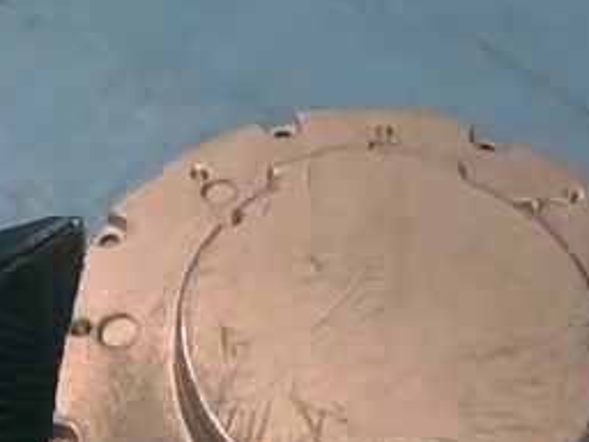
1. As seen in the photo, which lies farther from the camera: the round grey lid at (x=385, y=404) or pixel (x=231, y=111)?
pixel (x=231, y=111)
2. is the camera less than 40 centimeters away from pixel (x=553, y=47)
yes
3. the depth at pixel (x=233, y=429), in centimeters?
10.7
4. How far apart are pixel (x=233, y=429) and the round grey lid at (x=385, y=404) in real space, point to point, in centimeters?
1.8
